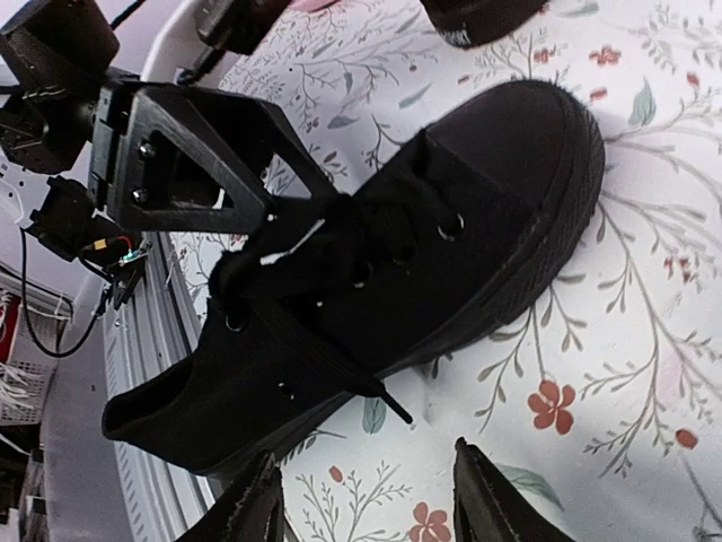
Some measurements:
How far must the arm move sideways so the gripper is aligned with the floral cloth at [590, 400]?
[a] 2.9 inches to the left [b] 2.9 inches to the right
[b]
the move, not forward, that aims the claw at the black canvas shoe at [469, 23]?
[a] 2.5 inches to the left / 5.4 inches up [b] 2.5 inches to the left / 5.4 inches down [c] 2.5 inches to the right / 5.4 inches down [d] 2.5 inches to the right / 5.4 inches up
[d]
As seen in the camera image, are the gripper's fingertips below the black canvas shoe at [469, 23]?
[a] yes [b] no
[a]
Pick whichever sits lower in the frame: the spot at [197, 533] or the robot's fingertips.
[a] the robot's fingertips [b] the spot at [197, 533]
[b]
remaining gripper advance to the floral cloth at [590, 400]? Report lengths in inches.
0.6 inches
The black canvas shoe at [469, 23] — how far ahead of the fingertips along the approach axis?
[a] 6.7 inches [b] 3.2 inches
[a]
